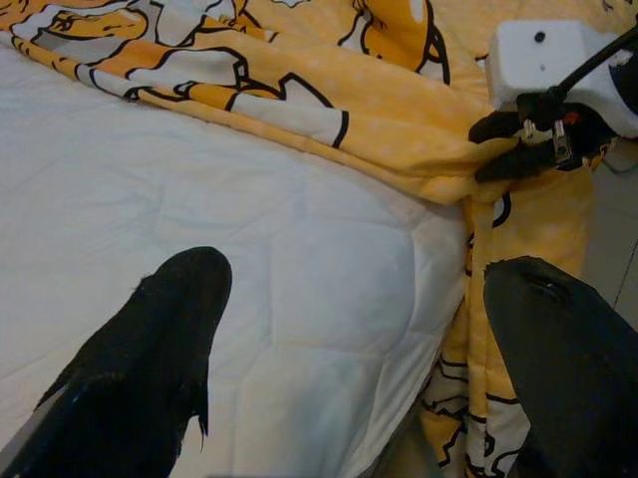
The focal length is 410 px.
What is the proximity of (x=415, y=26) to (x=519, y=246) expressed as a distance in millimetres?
238

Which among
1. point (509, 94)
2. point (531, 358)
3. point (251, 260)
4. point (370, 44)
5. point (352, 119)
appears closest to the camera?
point (531, 358)

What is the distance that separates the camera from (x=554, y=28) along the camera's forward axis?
22.0 cm

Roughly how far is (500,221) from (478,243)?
0.090 ft

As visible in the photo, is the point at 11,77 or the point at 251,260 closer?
the point at 251,260

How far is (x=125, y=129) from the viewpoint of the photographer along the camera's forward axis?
0.404 m

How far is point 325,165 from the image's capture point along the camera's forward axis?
36.8cm

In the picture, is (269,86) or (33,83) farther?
(33,83)

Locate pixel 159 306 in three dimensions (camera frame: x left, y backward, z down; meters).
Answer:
(0.030, -0.071, 0.012)

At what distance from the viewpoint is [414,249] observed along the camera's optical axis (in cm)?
34.8

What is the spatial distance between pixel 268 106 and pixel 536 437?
0.359 m

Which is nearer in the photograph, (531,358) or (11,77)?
(531,358)

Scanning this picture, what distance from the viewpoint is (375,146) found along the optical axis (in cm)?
34.2

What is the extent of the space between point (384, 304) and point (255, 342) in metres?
0.105

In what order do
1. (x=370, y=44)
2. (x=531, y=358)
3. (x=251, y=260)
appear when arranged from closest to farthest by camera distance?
1. (x=531, y=358)
2. (x=251, y=260)
3. (x=370, y=44)

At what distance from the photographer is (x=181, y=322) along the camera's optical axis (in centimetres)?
7.4

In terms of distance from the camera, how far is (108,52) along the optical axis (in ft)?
1.511

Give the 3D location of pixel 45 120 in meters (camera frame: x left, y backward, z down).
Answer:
(0.295, -0.418, -0.126)

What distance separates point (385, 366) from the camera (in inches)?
12.39

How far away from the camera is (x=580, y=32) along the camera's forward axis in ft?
0.718

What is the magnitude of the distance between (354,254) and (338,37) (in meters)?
0.291

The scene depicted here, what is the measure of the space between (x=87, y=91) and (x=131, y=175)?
0.171m

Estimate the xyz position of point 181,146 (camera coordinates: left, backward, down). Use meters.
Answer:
(0.138, -0.385, -0.090)
